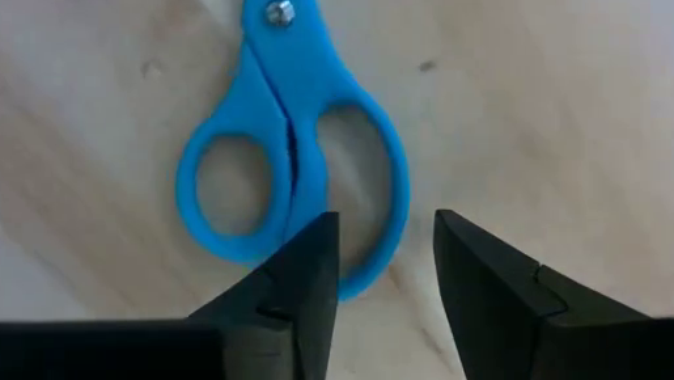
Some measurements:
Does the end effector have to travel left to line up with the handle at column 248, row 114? yes
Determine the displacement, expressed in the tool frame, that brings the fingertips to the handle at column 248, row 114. left 3.7 cm, up 3.0 cm, forward 0.6 cm
